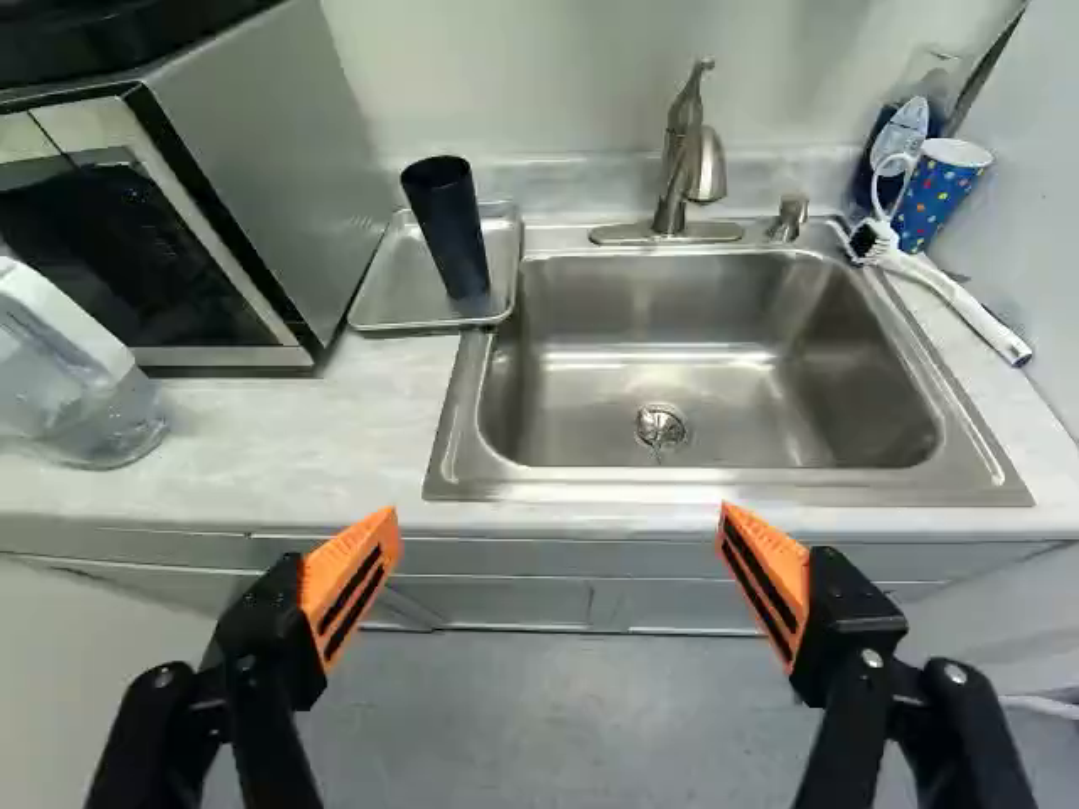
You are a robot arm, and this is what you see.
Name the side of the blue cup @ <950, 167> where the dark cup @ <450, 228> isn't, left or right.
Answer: right
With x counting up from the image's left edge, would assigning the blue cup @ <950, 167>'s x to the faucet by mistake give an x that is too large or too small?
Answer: too large
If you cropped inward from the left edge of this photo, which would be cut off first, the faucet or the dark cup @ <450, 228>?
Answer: the dark cup
